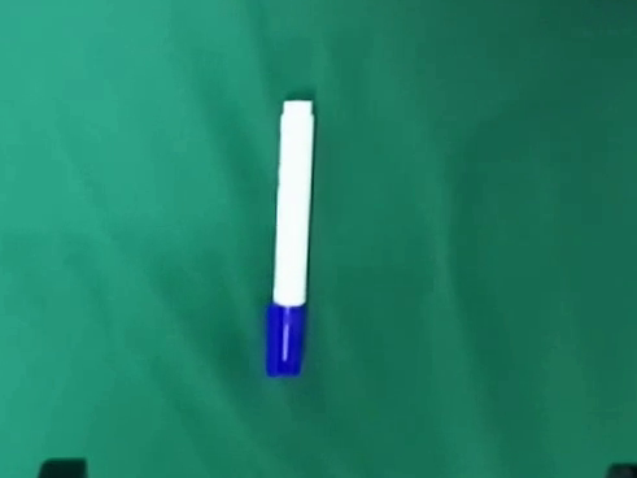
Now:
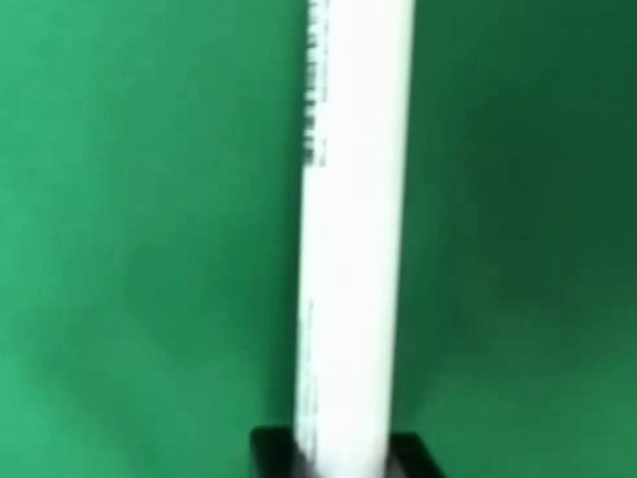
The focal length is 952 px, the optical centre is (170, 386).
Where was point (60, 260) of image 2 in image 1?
[90, 224]
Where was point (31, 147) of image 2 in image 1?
[93, 178]
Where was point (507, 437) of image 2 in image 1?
[247, 344]
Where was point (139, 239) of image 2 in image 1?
[123, 224]
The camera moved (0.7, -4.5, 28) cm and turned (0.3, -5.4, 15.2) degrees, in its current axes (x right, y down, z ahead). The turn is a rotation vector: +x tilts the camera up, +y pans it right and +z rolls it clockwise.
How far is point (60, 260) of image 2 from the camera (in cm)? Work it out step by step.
In image 1: (90, 224)
Lens distortion: small
Corrected for the turn = (90, 224) rotated by (-0.3, 5.4, -15.2) degrees = (140, 245)
Disparity in x = 140 - 60 = 80 px
Pixels from centre = 140 - 170 = -30 px
Depth = (focal length · move right - pixels from centre · move ahead) / disparity = (952 · 0.7 - (-30) · 28) / 80 = (666.4 - (-840)) / 80 = 1506.4 / 80 = 18.8 cm
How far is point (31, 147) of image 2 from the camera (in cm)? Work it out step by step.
In image 1: (93, 178)
Lens distortion: small
Corrected for the turn = (93, 178) rotated by (-0.3, 5.4, -15.2) degrees = (131, 200)
Disparity in x = 131 - 31 = 100 px
Pixels from centre = 131 - 170 = -39 px
Depth = (focal length · move right - pixels from centre · move ahead) / disparity = (952 · 0.7 - (-39) · 28) / 100 = (666.4 - (-1092)) / 100 = 1758.4 / 100 = 17.6 cm
